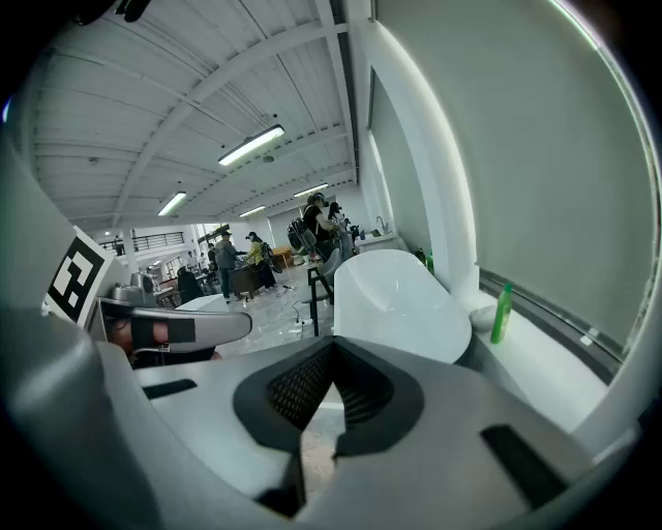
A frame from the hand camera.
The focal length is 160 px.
<question>Where in the image can you see the bathtub?</question>
<answer>(398,294)</answer>
<question>The spot at pixel (305,227) or the spot at pixel (434,315): which one is farther away from the camera?</question>
<answer>The more distant is the spot at pixel (305,227).</answer>
